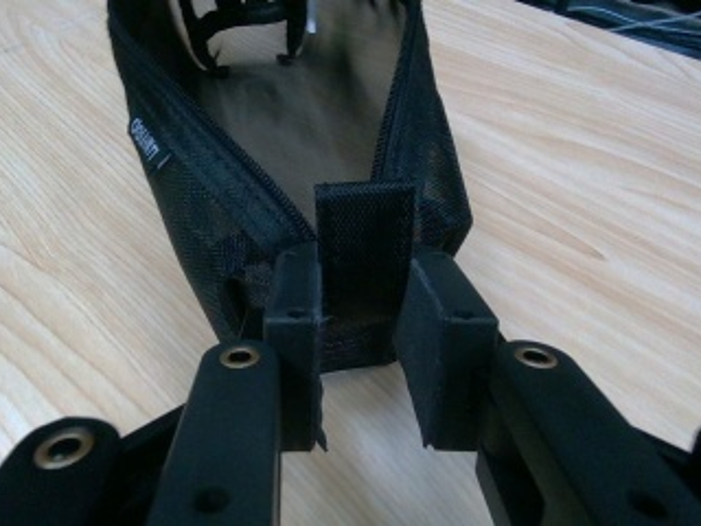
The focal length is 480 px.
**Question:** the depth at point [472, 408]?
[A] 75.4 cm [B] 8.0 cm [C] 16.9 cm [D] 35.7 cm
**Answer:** [B]

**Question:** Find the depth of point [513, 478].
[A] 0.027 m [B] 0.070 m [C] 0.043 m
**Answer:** [B]

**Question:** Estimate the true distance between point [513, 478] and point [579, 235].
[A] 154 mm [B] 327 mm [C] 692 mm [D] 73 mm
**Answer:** [A]

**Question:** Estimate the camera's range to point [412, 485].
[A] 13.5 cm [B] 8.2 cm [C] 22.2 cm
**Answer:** [A]

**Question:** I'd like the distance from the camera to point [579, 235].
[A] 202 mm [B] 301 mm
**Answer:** [A]

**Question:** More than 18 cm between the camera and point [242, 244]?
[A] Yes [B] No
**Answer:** [B]

